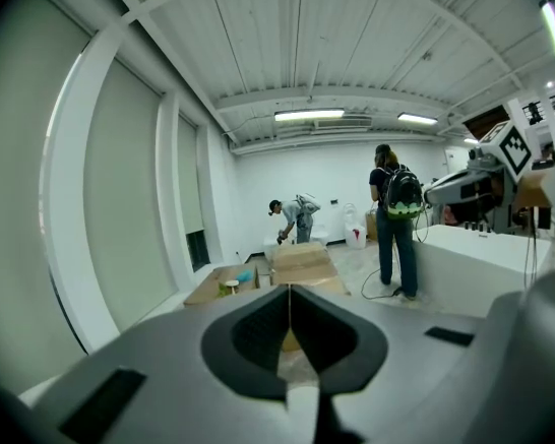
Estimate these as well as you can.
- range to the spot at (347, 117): 253.1 centimeters
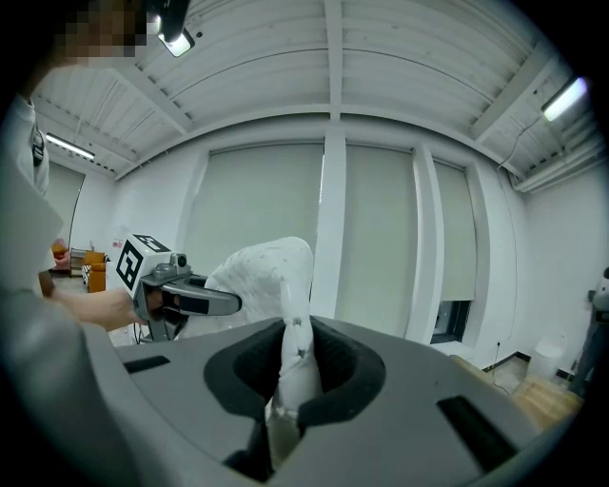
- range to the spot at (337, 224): 112.4 centimeters
